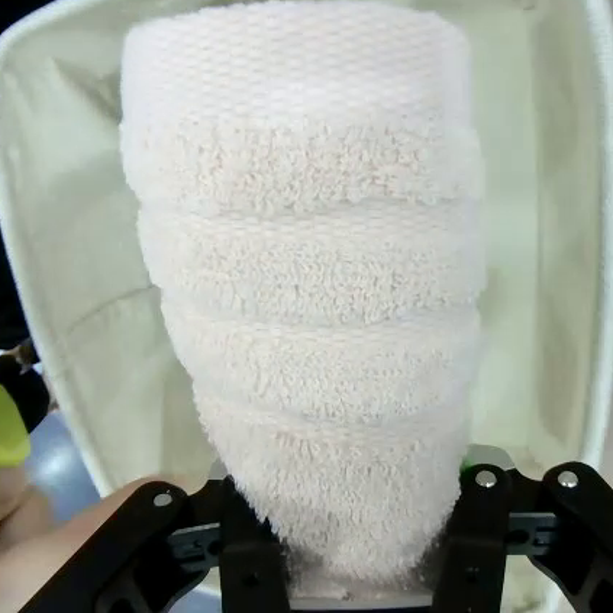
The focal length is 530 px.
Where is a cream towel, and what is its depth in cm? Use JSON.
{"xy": [313, 281], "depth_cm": 8.1}
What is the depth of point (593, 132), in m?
0.125
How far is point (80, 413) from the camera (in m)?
0.215
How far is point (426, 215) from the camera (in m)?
0.083
